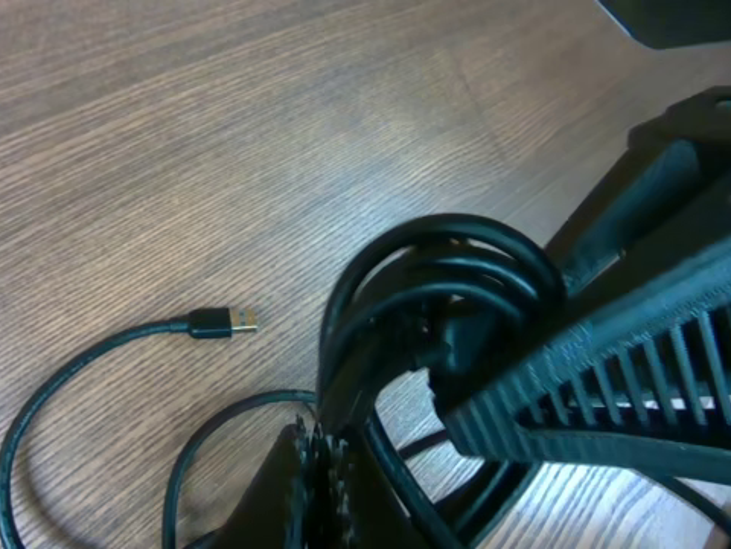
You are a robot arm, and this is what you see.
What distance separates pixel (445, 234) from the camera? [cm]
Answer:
Measured from the camera, pixel (445, 234) is 11.0 centimetres away.
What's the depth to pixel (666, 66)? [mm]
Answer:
The z-distance from the camera to pixel (666, 66) is 500 millimetres.
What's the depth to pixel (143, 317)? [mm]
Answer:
Pixel (143, 317) has a depth from the camera of 221 millimetres.
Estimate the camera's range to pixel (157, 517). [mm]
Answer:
The distance between the lens and pixel (157, 517) is 210 millimetres.
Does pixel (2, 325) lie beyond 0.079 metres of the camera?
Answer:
yes
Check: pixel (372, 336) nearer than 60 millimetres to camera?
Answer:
no
